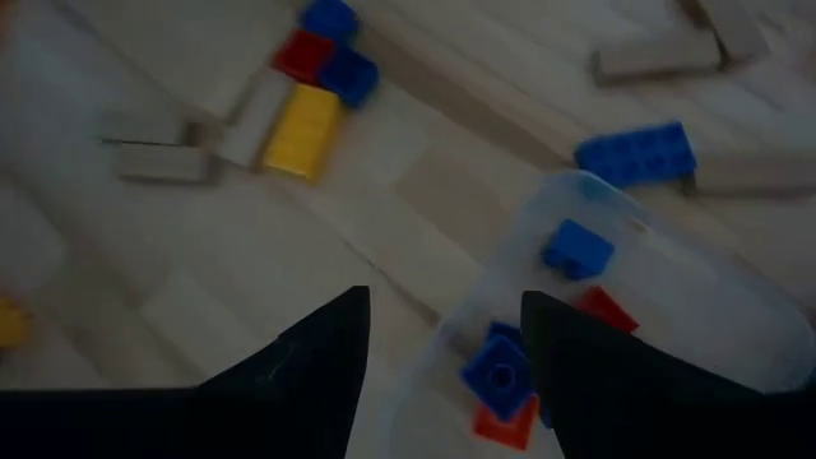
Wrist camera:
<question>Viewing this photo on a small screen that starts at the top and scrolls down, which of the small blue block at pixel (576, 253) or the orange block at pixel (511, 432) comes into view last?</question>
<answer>The orange block.</answer>
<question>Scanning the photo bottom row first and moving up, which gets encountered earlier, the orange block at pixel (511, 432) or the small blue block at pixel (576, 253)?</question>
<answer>The orange block.</answer>
